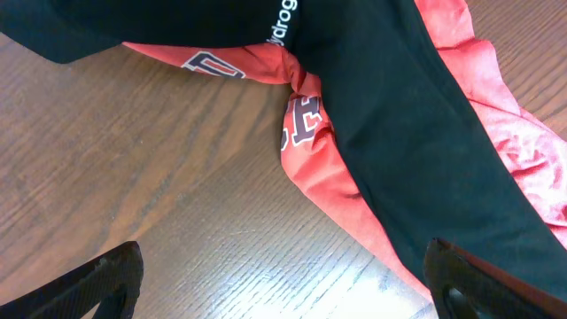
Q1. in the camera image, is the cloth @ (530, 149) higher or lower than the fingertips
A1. Higher.

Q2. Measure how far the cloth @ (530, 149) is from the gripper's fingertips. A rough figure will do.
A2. Approx. 0.27 metres.

